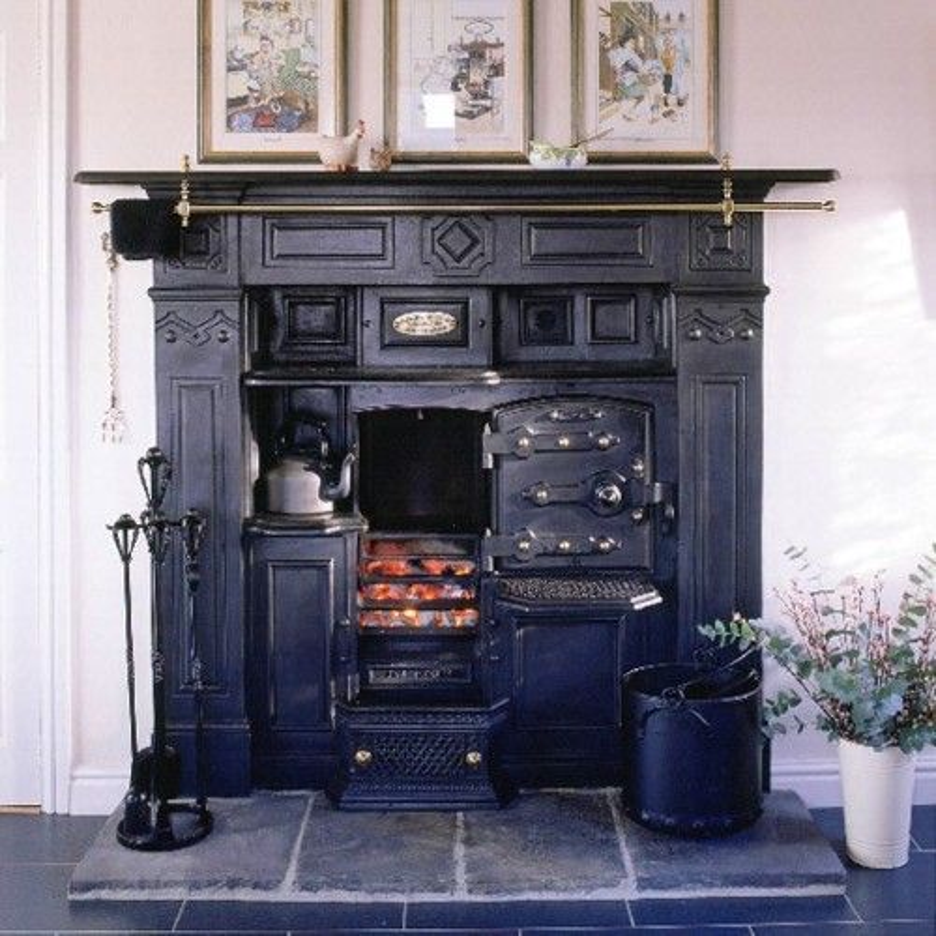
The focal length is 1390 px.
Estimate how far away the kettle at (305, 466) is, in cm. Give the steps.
Endpoints: (310, 416), (310, 518)
Actual size ≈ 32.8 cm
Size in pixels = 518 - 416 = 102 px
Distance = focal length * actual size / size in pixels = 1390 * 32.8 / 102 = 447.0 cm
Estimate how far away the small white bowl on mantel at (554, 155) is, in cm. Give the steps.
Endpoints: (528, 154), (587, 158)
Actual size ≈ 18.2 cm
Size in pixels = sqrt((587 - 528)^2 + (158 - 154)^2) = 59 px
Distance = focal length * actual size / size in pixels = 1390 * 18.2 / 59 = 428.8 cm
